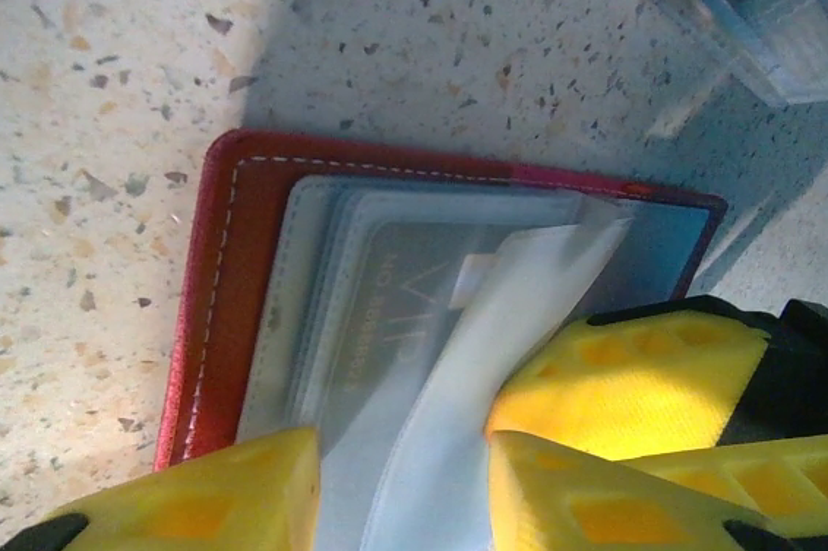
**Horizontal and vertical move so the jaws point at the pale card at (x=367, y=325)? Answer in a sentence.**
The in-plane displacement between the gripper axis and the pale card at (x=367, y=325) amounts to 0.6 cm to the left and 2.0 cm up.

**what's the side-to-side gap from the fingers to the milky sleeve at (x=432, y=428)
Answer in a sentence.**
Measured left/right from the fingertips, the milky sleeve at (x=432, y=428) sits 0.6 cm to the right.

**Along the direction of approach, how far does the pale card at (x=367, y=325) lie ahead of the tips? Answer in a sentence.**
Projected onto the approach axis, the distance from the fingertips to the pale card at (x=367, y=325) comes to 0.9 cm.

